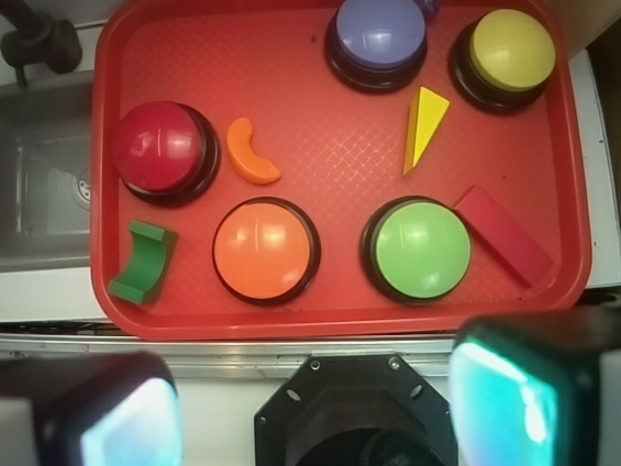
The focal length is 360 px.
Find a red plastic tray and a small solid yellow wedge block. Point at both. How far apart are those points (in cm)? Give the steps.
Red plastic tray: at (313, 312), depth ≈ 30.0 cm
Small solid yellow wedge block: at (428, 124), depth ≈ 28.2 cm
Offset across the image ≈ 17.5 cm
Depth offset = 30.0 - 28.2 = 1.8 cm
Distance = √(offset across the image² + depth offset²) = √(17.5² + 1.8²) = 17.6 cm
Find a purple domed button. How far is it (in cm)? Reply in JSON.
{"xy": [380, 28], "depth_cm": 28.0}
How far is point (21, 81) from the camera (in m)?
0.313
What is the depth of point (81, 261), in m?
0.306
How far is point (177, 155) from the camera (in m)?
0.280
